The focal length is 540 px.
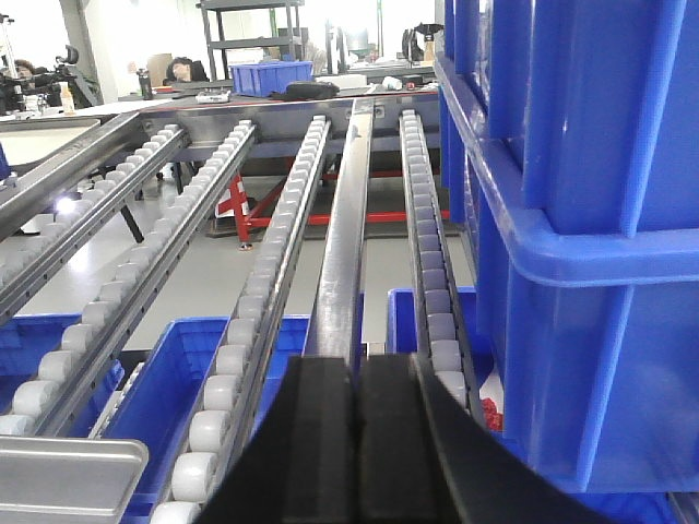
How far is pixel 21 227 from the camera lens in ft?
2.39

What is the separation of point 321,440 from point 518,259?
0.556 feet

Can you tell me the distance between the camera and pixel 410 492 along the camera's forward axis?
0.08 metres

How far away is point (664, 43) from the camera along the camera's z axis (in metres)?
0.19

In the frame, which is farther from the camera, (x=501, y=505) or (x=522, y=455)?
(x=522, y=455)

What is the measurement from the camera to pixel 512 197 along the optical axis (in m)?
0.26

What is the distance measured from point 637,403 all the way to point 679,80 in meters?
0.15

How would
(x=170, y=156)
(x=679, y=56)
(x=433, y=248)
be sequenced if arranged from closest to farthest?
(x=679, y=56)
(x=433, y=248)
(x=170, y=156)

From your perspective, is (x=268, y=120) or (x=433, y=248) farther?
(x=268, y=120)

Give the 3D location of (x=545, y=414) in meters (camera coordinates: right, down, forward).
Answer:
(0.099, 0.086, 0.273)

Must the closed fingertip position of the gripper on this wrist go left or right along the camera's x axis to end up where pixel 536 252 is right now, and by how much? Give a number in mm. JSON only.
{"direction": "right", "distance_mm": 77}

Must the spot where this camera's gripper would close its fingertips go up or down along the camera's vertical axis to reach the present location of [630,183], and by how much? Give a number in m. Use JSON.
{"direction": "up", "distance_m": 0.053}

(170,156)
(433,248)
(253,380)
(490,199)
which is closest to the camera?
(490,199)

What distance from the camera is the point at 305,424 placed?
0.259 ft

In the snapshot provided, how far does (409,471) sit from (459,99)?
0.39m

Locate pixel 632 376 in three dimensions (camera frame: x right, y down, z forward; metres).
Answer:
(0.134, 0.062, 0.255)

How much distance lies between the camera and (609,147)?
21.2 cm

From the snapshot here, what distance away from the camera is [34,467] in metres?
0.34

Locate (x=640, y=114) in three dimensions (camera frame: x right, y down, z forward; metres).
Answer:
(0.110, -0.049, 0.205)

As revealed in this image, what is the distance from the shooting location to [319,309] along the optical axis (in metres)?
0.45

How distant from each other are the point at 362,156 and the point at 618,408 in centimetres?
66.5

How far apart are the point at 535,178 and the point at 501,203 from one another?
0.03 m

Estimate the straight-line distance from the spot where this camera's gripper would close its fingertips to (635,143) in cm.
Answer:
15.5

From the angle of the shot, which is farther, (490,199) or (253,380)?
(253,380)

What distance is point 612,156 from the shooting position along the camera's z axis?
21.1 centimetres

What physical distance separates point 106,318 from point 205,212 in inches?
11.11

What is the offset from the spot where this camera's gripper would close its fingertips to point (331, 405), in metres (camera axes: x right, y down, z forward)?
(-0.003, -0.005, -0.037)
